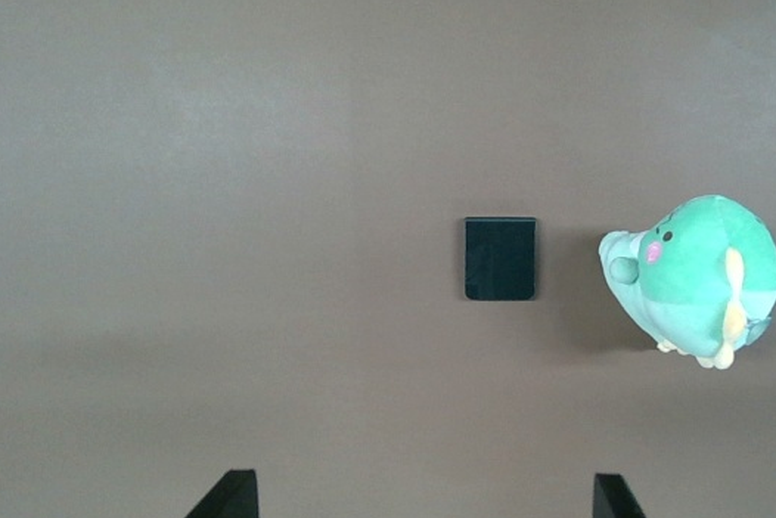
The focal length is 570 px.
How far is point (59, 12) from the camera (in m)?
0.565
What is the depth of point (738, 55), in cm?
55.9
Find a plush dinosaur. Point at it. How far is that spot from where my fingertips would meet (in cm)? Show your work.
Where the fingertips would meet: pixel (430, 487), depth: about 16.4 cm
Plush dinosaur: pixel (695, 278), depth: about 41.6 cm
Forward = object depth - fingertip depth = 41.6 - 16.4 = 25.2 cm
Right of the fingertips: about 17.7 cm
Down from the fingertips: about -6.1 cm
Total distance = sqrt(forward^2 + right^2 + down^2) = sqrt(25.2^2 + 17.7^2 + (-6.1)^2) = 31.4 cm
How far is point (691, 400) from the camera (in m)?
0.612
